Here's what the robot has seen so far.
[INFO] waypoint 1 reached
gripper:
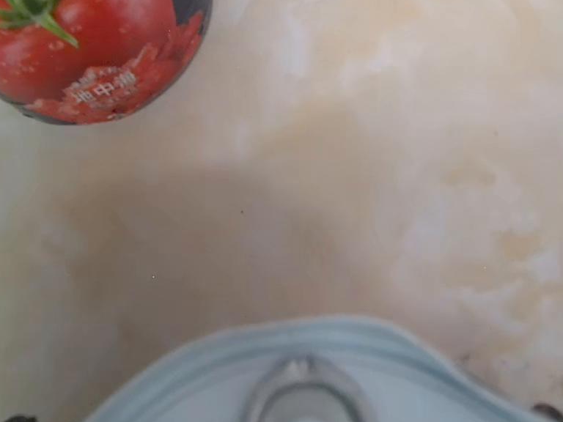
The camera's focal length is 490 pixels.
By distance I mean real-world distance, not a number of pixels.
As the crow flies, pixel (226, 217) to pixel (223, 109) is 28 millimetres.
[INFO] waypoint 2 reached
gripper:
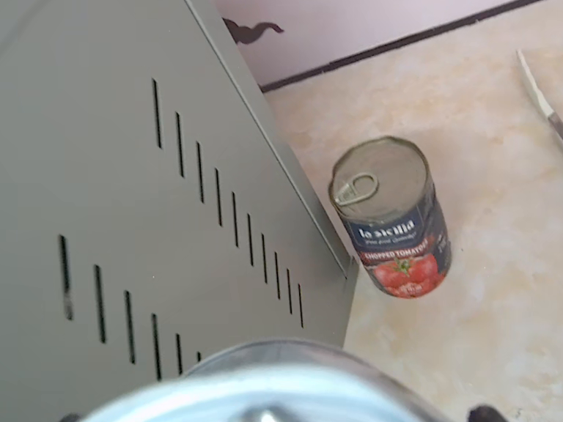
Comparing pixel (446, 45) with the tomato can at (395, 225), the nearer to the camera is the tomato can at (395, 225).
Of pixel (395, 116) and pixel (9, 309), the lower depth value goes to pixel (9, 309).
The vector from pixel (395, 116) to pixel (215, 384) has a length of 487 millimetres.
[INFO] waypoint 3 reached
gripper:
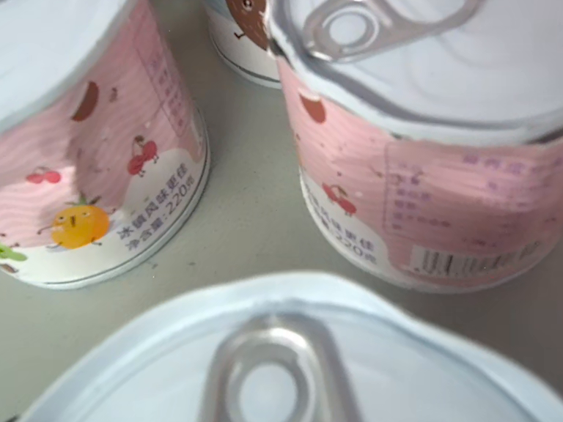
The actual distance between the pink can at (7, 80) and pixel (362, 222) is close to 78 millimetres.
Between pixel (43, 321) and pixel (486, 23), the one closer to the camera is pixel (486, 23).
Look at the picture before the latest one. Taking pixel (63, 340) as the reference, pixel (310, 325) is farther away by 183 millimetres.
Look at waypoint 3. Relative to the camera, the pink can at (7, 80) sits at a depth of 94 millimetres.
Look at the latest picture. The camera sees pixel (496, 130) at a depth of 74 millimetres.
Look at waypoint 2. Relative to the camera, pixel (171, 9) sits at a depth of 224 millimetres.
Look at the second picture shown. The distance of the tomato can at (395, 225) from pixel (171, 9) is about 198 millimetres.
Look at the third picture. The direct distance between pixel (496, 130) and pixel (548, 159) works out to 11 millimetres.
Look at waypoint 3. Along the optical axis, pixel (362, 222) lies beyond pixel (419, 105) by 32 millimetres.
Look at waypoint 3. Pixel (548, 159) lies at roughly 78 millimetres from the camera.
